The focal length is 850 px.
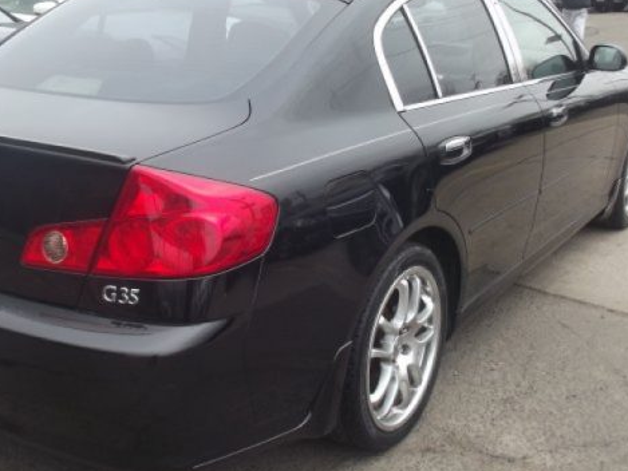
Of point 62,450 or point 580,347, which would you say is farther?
point 580,347

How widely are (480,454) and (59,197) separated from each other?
1645 millimetres

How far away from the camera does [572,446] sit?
2954 mm

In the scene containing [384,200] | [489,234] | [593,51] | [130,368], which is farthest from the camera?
[593,51]

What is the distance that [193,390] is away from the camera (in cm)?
204

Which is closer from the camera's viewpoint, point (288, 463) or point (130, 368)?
point (130, 368)

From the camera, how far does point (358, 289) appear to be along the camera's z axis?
245 cm

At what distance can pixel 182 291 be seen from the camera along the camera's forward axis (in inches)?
79.6

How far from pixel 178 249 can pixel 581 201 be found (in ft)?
9.44

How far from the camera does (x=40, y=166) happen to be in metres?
2.12

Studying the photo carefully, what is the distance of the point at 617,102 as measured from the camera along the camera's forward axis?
4.68 meters

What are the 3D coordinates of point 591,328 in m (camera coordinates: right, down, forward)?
(1.24, 0.42, 3.97)

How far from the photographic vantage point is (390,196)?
2577mm

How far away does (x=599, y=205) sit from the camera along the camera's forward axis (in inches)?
187

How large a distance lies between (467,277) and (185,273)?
143 centimetres

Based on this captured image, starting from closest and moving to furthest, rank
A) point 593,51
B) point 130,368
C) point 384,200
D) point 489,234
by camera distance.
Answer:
point 130,368 → point 384,200 → point 489,234 → point 593,51

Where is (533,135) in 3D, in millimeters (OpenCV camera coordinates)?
(886, -405, 3553)

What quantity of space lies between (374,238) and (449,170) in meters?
0.54

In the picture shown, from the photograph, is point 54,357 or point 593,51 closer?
point 54,357

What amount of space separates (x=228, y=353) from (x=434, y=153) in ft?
3.63

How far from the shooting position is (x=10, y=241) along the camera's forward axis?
2.15 meters

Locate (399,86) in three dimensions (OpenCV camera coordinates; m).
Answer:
(0.28, -0.49, 2.85)

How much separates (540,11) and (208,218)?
8.95 feet
